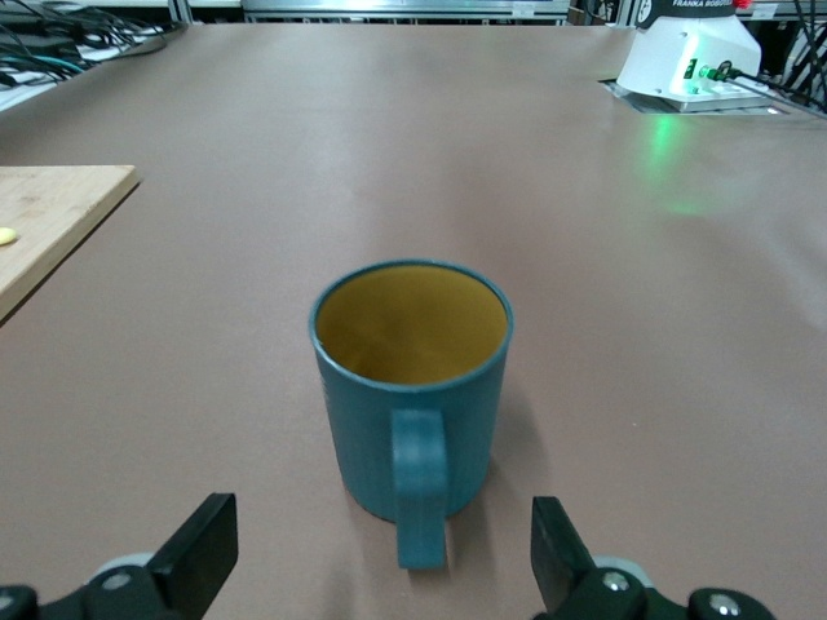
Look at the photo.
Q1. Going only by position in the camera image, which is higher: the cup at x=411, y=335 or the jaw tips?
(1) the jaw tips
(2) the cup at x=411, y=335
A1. 2

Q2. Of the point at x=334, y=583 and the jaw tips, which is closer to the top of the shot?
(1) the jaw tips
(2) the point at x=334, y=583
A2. 1

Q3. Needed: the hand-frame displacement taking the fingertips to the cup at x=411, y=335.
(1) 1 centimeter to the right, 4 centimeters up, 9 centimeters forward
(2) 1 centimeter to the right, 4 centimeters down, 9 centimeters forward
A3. 1

